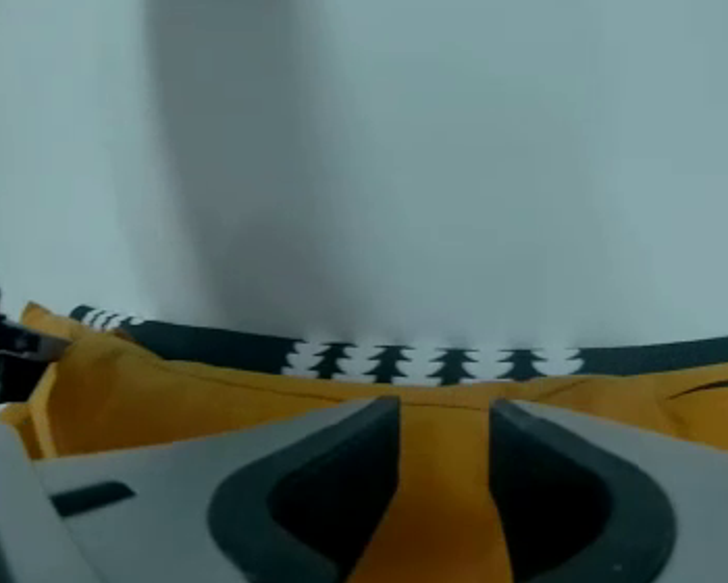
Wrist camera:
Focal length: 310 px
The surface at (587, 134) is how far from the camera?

16.9 centimeters

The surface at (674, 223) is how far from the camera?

16.7 centimeters

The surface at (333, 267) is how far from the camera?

31.9 centimeters

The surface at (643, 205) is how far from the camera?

17.3 centimeters

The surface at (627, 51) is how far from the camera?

12.7 centimeters

